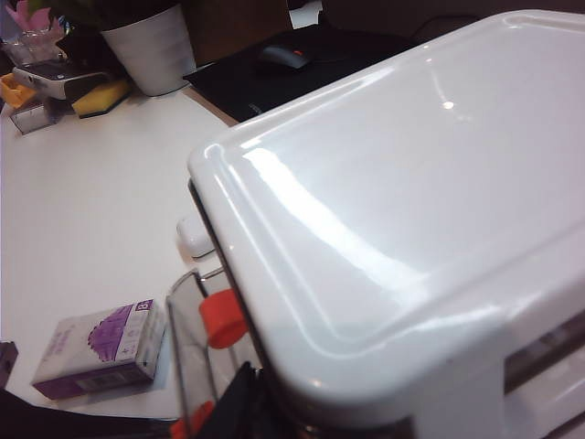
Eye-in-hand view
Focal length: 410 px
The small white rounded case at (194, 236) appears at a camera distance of 365 millimetres.
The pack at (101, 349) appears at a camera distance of 272 millimetres.
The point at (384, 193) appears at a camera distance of 111 millimetres.
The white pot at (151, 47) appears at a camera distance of 757 millimetres.
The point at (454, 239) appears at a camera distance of 92 millimetres.
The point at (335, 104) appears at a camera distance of 164 millimetres.
